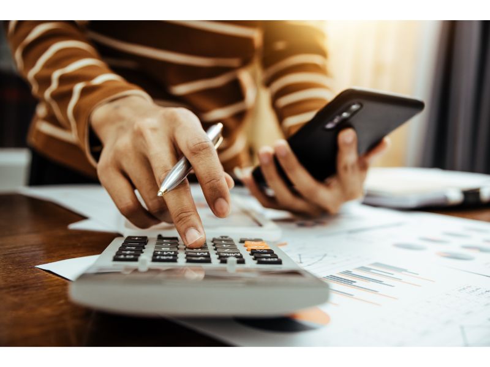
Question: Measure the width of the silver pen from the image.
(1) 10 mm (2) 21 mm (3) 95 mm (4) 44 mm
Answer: 1

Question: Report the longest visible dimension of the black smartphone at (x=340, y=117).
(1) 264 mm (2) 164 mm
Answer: 2

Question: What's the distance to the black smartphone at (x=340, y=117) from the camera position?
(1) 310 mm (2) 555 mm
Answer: 2

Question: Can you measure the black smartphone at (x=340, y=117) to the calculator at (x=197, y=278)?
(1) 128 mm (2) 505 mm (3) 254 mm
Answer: 3

